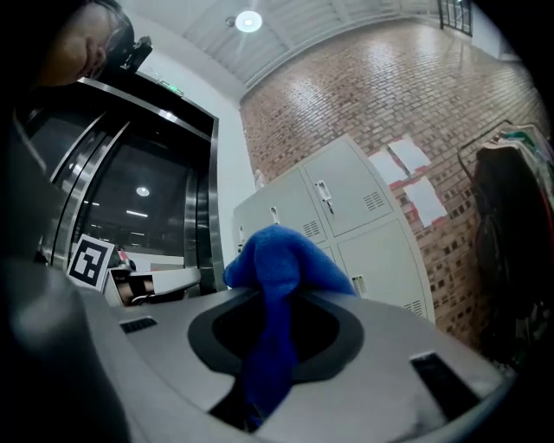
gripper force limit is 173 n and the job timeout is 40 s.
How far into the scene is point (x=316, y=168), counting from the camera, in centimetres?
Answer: 61.6 centimeters.
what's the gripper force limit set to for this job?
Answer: the gripper force limit is 173 n.
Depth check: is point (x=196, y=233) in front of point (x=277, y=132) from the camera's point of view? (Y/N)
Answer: Y.
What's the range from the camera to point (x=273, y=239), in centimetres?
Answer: 9.5 centimeters.
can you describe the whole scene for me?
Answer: a gripper is holding a bunched blue cloth in an indoor space seen through a fisheye lens. behind it are pale metal lockers against a brick wall, with dark glass doors on the left and dark clothing or bags hanging on the right. part of a person's face with glasses shows at the top left.
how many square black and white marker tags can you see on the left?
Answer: there's one marker tag.
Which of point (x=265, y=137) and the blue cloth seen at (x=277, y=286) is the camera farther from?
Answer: Point (x=265, y=137).
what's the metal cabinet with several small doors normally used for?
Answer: storing things
